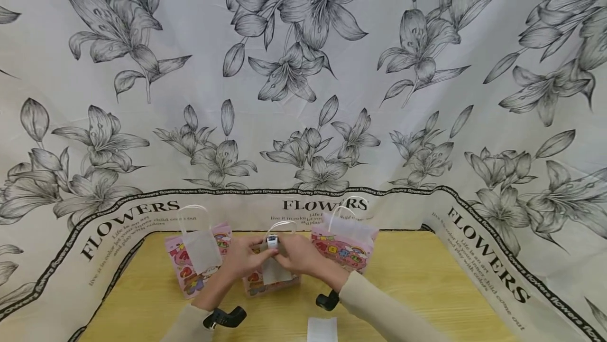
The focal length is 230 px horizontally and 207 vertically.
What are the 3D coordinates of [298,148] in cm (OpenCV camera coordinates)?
(1.3, -6.8, 62.0)

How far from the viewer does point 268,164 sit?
2.118ft

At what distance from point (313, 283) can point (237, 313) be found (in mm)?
248

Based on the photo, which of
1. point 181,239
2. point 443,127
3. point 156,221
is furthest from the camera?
point 156,221

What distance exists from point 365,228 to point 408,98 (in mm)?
373

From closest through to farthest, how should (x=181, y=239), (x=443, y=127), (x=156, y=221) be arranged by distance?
1. (x=181, y=239)
2. (x=443, y=127)
3. (x=156, y=221)

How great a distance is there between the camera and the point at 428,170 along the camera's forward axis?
67.7cm

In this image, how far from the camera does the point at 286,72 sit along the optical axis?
505 mm

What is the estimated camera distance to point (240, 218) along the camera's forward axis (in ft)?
2.542

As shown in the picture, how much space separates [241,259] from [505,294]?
64.9 cm

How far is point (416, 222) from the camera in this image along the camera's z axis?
0.818 meters

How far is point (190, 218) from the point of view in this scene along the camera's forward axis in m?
0.747

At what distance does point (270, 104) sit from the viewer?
0.547m

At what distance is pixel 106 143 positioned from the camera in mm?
527

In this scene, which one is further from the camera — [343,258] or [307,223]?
[307,223]

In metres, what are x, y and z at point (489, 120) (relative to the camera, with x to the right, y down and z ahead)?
(0.499, -0.142, 0.586)

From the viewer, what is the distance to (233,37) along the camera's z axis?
0.450 metres

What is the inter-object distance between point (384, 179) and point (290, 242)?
36.4 centimetres

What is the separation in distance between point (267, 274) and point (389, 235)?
475 mm

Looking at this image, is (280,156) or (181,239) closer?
(181,239)

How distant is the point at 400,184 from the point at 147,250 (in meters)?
0.823

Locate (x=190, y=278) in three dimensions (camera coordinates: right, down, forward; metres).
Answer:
(-0.255, 0.293, 0.564)
